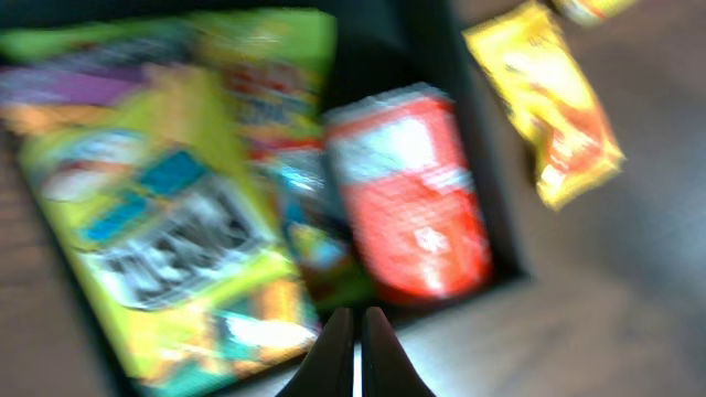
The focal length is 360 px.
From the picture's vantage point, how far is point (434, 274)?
0.174m

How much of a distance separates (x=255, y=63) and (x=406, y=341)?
0.200m

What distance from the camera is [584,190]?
0.263 meters

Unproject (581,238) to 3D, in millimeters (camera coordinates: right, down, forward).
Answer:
(169, 29, 266)

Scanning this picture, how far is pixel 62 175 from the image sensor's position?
5.17 inches

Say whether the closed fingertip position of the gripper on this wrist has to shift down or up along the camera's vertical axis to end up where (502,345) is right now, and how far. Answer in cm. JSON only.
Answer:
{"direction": "down", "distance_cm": 7.3}

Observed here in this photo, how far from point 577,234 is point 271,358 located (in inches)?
9.18

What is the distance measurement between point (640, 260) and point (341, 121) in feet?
0.869

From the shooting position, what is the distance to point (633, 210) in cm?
27.1

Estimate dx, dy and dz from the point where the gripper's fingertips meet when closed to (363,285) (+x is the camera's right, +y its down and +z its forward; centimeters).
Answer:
(0.5, 1.6, 11.4)

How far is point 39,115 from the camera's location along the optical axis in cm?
12.8

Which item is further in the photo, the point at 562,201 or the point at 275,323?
the point at 562,201

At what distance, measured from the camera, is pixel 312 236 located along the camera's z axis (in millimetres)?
204

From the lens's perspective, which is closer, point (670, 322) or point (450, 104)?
point (450, 104)

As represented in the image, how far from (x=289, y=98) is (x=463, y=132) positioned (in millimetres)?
95

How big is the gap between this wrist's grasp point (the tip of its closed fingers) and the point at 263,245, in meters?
0.069

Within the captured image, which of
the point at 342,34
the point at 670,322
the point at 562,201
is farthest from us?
the point at 670,322

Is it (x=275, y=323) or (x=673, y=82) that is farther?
(x=673, y=82)

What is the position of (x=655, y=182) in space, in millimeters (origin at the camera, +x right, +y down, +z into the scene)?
(231, -13, 273)

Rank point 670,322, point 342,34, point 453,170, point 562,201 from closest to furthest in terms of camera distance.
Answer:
point 453,170, point 342,34, point 562,201, point 670,322

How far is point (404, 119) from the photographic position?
0.167m

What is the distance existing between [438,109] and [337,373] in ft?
0.462

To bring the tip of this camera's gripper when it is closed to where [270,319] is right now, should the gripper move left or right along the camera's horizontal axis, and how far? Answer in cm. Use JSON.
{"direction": "left", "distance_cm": 3.6}

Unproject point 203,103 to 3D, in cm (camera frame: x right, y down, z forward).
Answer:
(-6.0, -3.8, 14.2)

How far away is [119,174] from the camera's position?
134 mm

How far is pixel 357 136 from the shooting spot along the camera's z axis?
0.169 meters

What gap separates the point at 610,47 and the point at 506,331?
22.0cm
